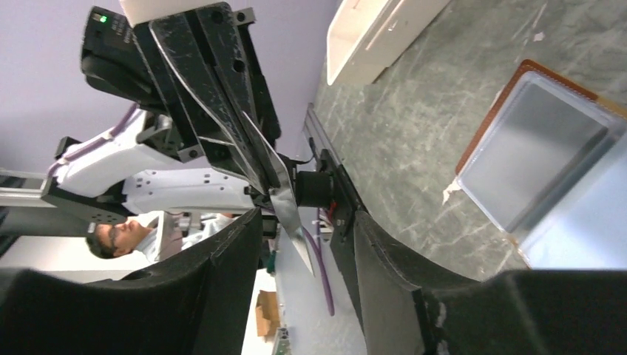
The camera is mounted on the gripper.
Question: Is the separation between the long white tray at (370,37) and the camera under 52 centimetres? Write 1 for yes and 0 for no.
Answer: 1

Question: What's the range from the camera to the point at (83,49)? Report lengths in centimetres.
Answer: 24.6 centimetres

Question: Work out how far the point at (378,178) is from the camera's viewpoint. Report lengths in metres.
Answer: 0.429 metres

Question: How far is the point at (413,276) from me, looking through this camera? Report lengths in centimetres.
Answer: 7.2 centimetres

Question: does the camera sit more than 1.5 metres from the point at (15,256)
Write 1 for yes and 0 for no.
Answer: 1

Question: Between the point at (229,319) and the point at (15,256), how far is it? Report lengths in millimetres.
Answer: 3591 millimetres

